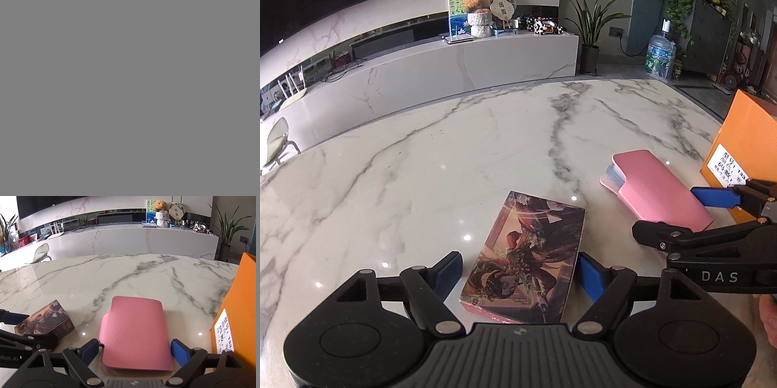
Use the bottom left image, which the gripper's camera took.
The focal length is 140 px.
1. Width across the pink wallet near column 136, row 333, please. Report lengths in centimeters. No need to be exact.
Something like 8 cm.
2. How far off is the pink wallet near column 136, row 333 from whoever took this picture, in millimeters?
Roughly 147 mm from the viewpoint.
